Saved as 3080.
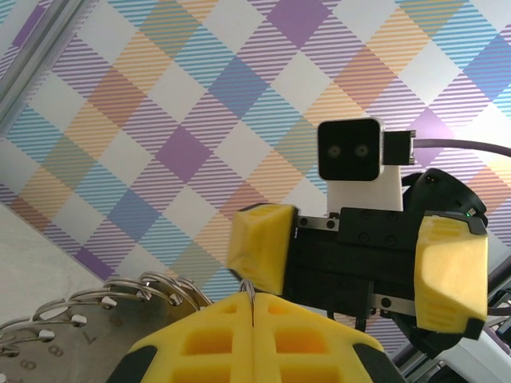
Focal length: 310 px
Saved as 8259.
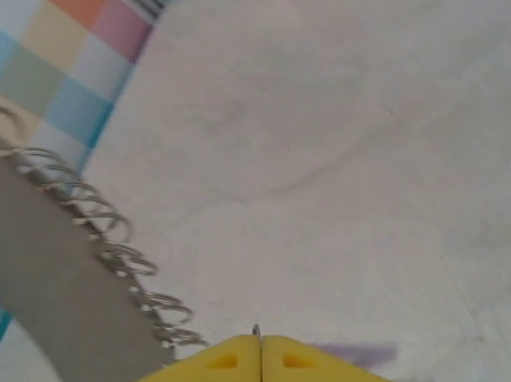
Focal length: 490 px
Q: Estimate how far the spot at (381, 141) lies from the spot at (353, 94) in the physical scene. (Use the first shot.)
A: 46.1 cm or so.
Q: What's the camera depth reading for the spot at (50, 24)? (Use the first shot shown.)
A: 57.8 cm from the camera.
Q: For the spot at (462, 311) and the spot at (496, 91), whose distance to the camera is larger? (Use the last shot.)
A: The spot at (496, 91) is more distant.
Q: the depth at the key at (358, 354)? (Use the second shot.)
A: Its depth is about 34.9 cm.
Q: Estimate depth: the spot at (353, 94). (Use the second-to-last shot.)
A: Its depth is about 61.9 cm.
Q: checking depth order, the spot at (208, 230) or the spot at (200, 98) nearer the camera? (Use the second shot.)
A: The spot at (208, 230).
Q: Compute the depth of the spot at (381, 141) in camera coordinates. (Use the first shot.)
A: Somewhere near 20.4 cm.
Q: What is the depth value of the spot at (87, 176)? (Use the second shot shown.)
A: It's roughly 75.0 cm from the lens.
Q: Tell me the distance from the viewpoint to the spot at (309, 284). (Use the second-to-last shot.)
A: 20.8 cm, roughly.
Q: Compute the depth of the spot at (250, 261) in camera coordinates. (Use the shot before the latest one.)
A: The depth is 15.7 cm.
